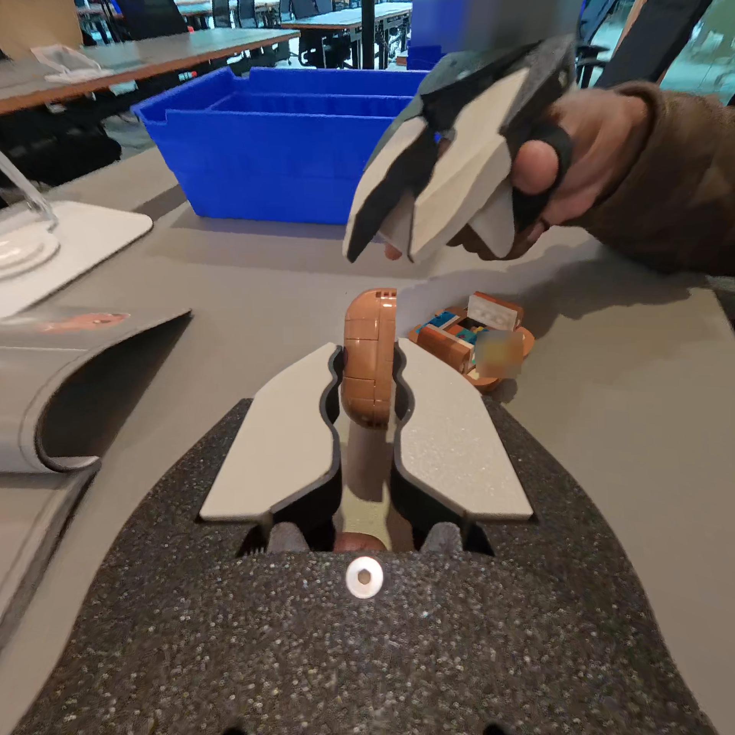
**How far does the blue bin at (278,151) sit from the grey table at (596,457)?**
0.35 m.

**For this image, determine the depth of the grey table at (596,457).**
0.18 m.

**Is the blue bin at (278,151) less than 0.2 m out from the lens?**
Nope.

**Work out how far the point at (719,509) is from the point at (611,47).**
4.60 m.

